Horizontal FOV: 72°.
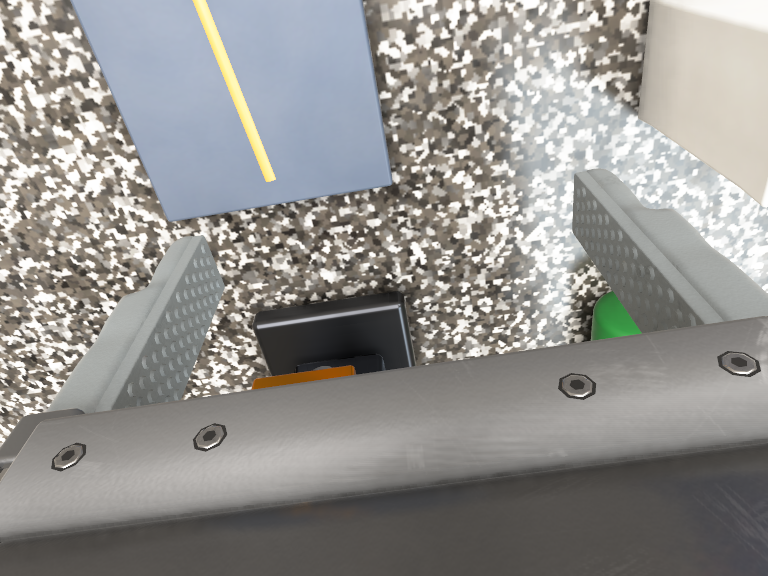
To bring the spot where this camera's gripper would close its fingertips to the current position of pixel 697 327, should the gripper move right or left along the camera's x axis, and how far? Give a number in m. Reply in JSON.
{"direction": "right", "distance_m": 0.043}

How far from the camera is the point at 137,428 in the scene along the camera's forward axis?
77 millimetres

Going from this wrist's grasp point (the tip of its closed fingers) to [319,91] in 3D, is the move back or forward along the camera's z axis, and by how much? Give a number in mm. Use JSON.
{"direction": "forward", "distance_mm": 99}

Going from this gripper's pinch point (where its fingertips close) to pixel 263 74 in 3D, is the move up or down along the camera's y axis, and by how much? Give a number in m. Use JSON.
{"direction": "up", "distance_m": 0.087}

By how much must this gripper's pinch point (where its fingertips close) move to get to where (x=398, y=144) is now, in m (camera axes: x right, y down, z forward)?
(0.006, -0.062, 0.128)

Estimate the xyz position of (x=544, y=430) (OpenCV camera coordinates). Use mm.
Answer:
(20, 18, 65)

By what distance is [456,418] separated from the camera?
2.72 inches

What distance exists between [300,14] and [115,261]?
189 millimetres

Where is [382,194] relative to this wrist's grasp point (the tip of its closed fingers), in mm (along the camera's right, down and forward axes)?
(-3, -37, 144)

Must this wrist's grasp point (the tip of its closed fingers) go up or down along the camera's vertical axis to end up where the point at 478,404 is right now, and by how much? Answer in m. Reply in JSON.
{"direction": "down", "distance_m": 0.033}

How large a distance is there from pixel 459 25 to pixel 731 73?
0.395 ft

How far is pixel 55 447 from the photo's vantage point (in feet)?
0.25

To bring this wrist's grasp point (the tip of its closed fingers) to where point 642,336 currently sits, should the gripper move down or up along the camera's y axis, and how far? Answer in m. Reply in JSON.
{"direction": "down", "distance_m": 0.024}

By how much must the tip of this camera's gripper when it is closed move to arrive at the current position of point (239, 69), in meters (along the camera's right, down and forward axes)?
(-0.072, -0.089, 0.093)

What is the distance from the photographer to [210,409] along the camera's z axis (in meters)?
0.08

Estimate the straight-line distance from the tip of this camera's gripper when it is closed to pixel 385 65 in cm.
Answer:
14.2

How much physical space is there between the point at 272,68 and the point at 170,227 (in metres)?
0.12

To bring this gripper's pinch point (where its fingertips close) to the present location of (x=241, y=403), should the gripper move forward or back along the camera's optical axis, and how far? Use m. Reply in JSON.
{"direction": "back", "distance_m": 0.085}

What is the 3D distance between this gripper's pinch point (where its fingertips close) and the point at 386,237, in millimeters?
161

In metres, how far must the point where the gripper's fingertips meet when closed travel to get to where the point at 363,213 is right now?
0.15
